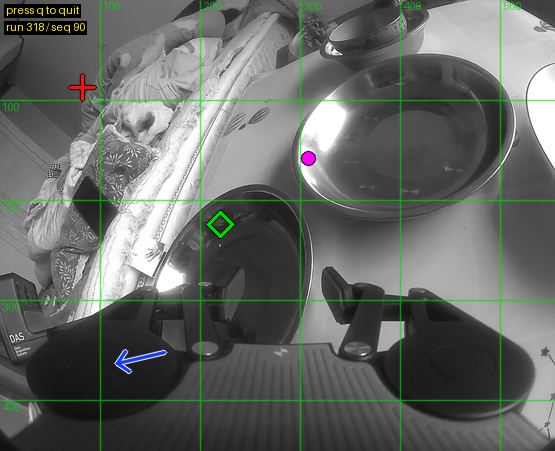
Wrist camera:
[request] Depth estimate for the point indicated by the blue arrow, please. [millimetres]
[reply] 43 millimetres
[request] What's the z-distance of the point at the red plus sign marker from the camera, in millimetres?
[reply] 1970 millimetres
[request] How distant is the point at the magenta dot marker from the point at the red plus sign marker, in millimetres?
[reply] 3112 millimetres
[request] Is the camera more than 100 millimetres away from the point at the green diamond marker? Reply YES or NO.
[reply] YES
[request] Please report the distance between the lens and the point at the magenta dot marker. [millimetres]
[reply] 227 millimetres
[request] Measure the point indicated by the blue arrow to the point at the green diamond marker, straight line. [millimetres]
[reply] 197 millimetres
